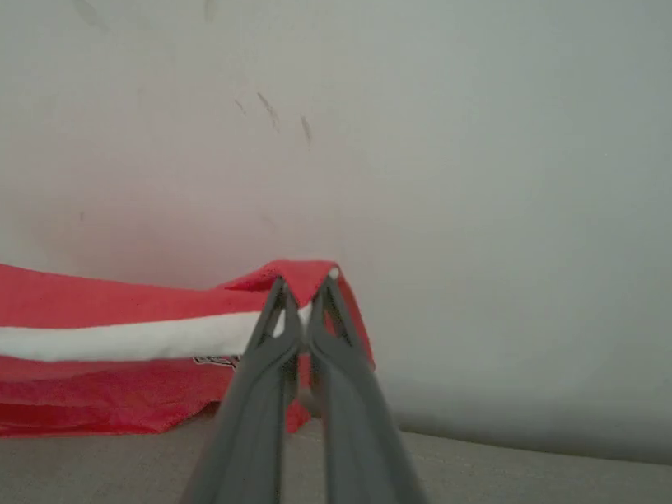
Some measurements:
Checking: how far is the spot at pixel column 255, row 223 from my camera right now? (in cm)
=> approximately 25.3 cm
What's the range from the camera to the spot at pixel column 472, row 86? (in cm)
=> approximately 17.2 cm
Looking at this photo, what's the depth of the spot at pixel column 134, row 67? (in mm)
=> approximately 193 mm
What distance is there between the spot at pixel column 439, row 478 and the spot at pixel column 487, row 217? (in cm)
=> approximately 16.2 cm
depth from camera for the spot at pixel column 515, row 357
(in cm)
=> approximately 29.6 cm
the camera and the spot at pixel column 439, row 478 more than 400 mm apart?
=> nope
